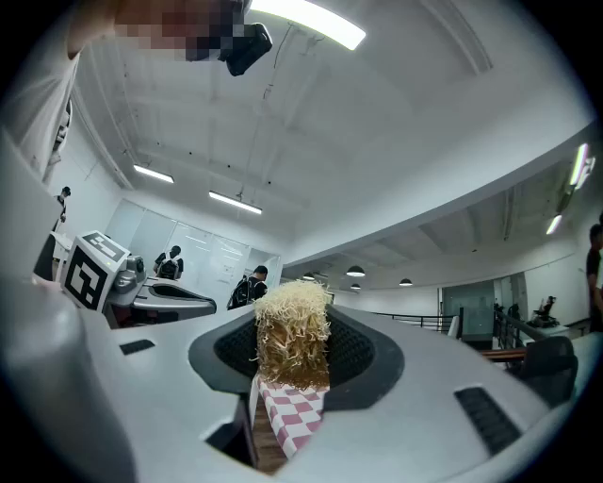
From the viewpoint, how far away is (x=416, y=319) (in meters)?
4.595

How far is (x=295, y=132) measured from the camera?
222.0 cm

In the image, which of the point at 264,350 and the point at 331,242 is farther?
the point at 331,242

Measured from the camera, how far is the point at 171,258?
2023mm

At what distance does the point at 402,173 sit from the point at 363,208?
710 mm

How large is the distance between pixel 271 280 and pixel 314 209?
238.7 cm

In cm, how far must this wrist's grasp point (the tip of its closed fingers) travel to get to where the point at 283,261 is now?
427.4

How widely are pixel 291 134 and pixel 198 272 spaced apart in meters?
3.931

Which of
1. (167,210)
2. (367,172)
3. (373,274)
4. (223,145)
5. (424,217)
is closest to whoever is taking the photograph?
(424,217)

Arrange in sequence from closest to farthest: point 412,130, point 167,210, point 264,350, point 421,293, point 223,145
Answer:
point 264,350 → point 412,130 → point 223,145 → point 167,210 → point 421,293

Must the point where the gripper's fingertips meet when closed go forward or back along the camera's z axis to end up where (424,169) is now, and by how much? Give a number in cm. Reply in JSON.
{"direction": "forward", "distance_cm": 103.7}

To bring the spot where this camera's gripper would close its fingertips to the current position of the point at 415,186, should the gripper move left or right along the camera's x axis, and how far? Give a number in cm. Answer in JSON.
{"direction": "right", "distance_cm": 124.7}

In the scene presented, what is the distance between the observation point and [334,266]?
24.453 ft

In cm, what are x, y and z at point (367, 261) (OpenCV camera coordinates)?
(340.3, 122.3, 659.6)

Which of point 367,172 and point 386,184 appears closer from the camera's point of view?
point 386,184

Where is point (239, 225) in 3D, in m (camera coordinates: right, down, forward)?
(-1.744, -0.327, 4.009)

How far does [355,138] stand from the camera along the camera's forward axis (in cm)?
208.5

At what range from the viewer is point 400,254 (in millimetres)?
5194

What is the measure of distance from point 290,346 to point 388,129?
2814 mm

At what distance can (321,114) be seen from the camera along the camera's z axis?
1.859 m

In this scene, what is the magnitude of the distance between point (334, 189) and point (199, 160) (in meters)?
3.418

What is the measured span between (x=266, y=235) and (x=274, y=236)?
10.38 inches

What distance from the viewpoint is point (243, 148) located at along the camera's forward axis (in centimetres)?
260.2

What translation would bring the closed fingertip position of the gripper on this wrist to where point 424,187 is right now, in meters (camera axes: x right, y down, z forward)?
(1.276, -0.557, 1.019)

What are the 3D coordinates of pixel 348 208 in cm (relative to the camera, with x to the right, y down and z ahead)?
(81.1, -48.1, 226.3)

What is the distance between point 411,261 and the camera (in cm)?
554.6

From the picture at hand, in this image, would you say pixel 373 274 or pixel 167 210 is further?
pixel 373 274
